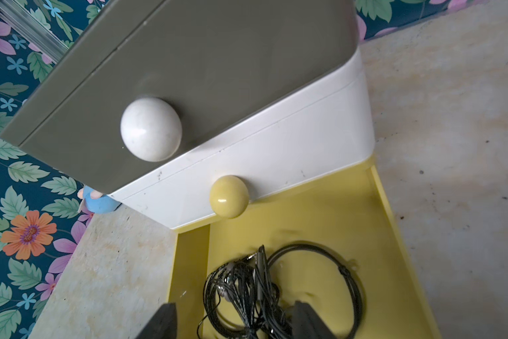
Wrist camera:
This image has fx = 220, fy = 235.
The knob at (150, 120) width? (Unit: inches) Leave out the unit.
Answer: 1.1
Not the pixel distance, the real one: how far is the knob at (150, 120) from the mustard-yellow plastic drawer at (335, 213)? (Unit: inches) Leave out the unit.
Answer: 7.3
The knob at (150, 120) is how far from the camera? (Unit: inches) Leave out the unit.
Answer: 4.0
Looking at this photo, what's the depth of the mustard-yellow plastic drawer at (335, 213)? (Unit: inches) Leave out the unit.
Answer: 8.4
